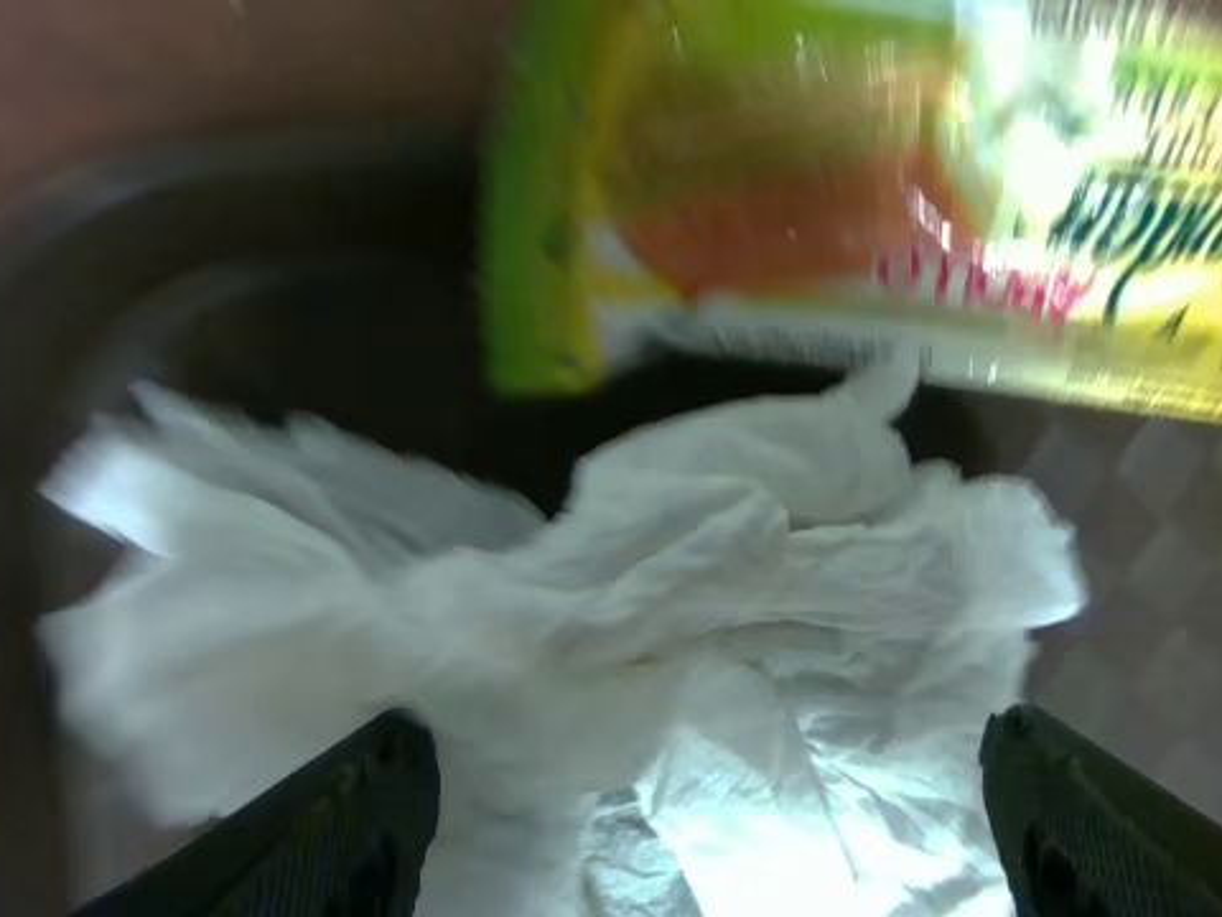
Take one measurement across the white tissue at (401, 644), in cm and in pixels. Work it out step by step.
Physical span ≈ 12.9 cm
Edge pixels: (47, 648), (1024, 638)
Span in pixels = sqrt((1024 - 47)^2 + (648 - 638)^2) = 977 px
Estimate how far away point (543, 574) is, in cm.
9.4
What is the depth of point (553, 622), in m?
0.094
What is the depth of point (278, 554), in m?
0.100
